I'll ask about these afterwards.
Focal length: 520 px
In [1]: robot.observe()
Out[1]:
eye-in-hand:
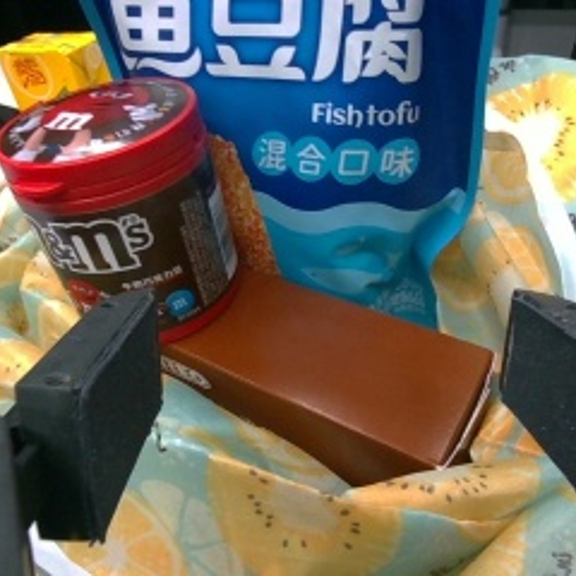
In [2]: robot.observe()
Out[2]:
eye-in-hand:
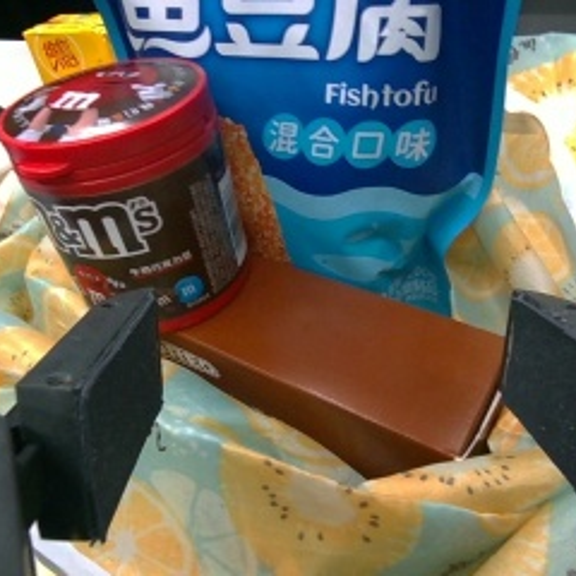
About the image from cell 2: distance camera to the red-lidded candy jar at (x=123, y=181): 0.14 m
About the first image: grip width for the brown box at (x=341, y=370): 0.05 m
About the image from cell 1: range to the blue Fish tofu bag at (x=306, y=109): 0.18 m
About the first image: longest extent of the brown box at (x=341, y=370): 0.10 m
